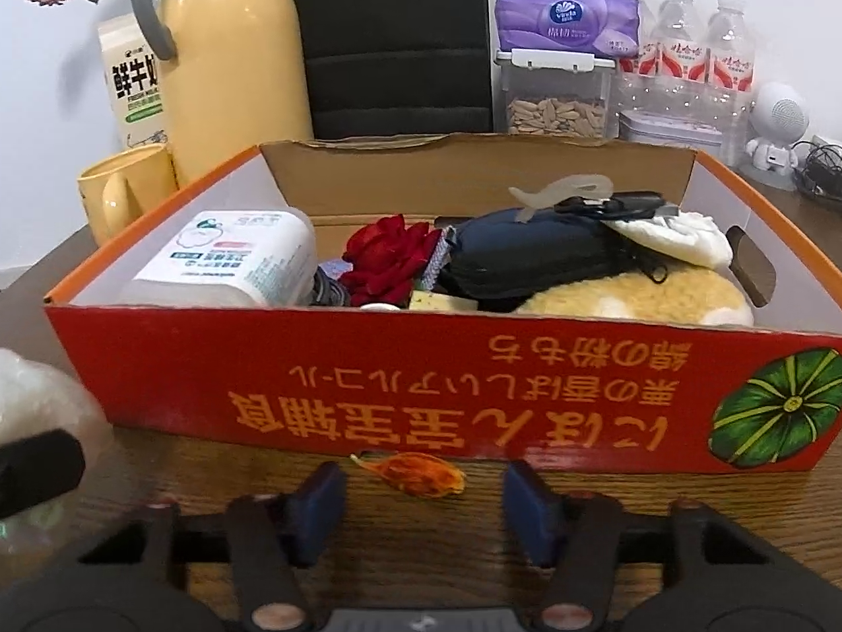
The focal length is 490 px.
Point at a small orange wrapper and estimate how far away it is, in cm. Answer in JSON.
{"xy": [418, 474], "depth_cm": 16.3}
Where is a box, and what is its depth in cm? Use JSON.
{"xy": [553, 92], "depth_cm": 40.7}
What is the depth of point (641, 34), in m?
0.403
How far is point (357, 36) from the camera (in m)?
0.420
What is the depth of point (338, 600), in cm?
13.7
